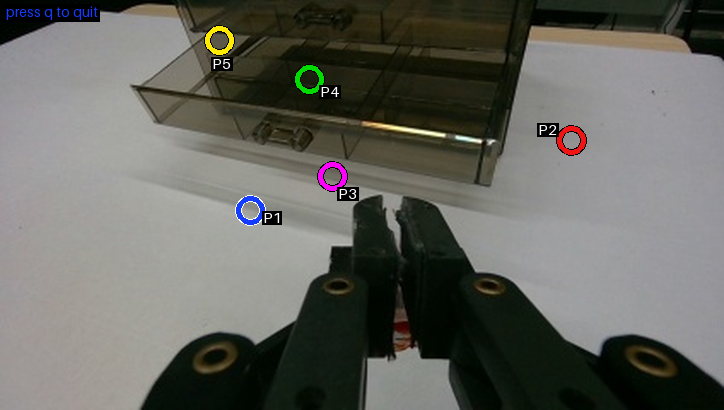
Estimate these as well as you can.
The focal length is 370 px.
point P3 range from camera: 25.4 centimetres.
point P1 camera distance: 23.8 centimetres.
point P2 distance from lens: 25.8 centimetres.
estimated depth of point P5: 26.8 centimetres.
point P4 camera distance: 26.1 centimetres.
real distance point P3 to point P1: 5.8 centimetres.
